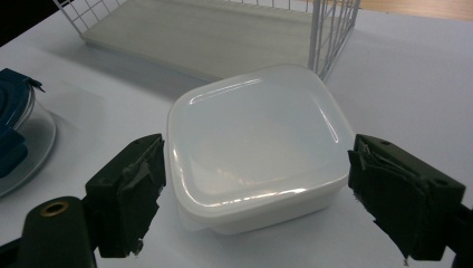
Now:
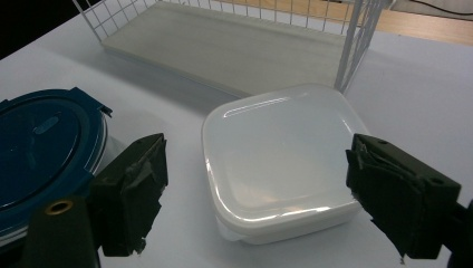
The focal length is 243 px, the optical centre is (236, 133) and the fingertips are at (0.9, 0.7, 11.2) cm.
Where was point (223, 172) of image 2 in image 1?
[187, 159]
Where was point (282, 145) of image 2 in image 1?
[253, 129]
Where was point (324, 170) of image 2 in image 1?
[297, 152]
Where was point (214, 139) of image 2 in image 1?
[181, 125]
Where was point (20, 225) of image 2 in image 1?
out of view
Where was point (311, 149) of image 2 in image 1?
[284, 131]
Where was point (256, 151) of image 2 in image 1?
[224, 136]
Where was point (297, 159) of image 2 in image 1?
[269, 142]
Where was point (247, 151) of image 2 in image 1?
[214, 136]
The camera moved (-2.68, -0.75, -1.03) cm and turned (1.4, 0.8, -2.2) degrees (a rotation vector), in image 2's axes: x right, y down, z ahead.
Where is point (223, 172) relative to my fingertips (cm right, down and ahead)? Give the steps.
Same point in image 1: (187, 159)
Lens distortion: small
Without the rotation = (187, 159) rotated by (-1.4, -0.8, 2.2) degrees = (182, 163)
Parallax in x = 182 - 223 = -41 px
Pixels from centre = 182 - 236 = -54 px
Depth = (focal length * move right - pixels from centre * move ahead) / parallax = (243 * (-2.68) - (-54) * (-1.03)) / (-41) = (-651.24 - 55.62) / (-41) = -706.86 / (-41) = 17.2 cm
Right of the camera = (x - centre x) * depth / focal length = (223 - 236) * 17.2 / 243 = -0.9 cm
Down from the camera = (y - centre y) * depth / focal length = (172 - 133) * 17.2 / 243 = 2.8 cm
From the fingertips = (right, down, depth) - fingertips = (-0.9, 2.8, 17.2) - (0.9, 0.7, 11.2) = (-1.8, 2.1, 6.0) cm
Between the fingers? no
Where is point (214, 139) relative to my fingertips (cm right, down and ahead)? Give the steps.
Same point in image 1: (181, 125)
Lens distortion: small
Without the rotation = (181, 125) rotated by (-1.4, -0.8, 2.2) degrees = (178, 129)
Parallax in x = 178 - 214 = -36 px
Pixels from centre = 178 - 236 = -58 px
Depth = (focal length * move right - pixels from centre * move ahead) / parallax = (243 * (-2.68) - (-58) * (-1.03)) / (-36) = (-651.24 - 59.74) / (-36) = -710.98 / (-36) = 19.7 cm
Right of the camera = (x - centre x) * depth / focal length = (214 - 236) * 19.7 / 243 = -1.8 cm
Down from the camera = (y - centre y) * depth / focal length = (139 - 133) * 19.7 / 243 = 0.5 cm
From the fingertips = (right, down, depth) - fingertips = (-1.8, 0.5, 19.7) - (0.9, 0.7, 11.2) = (-2.7, -0.2, 8.5) cm
Between the fingers? no
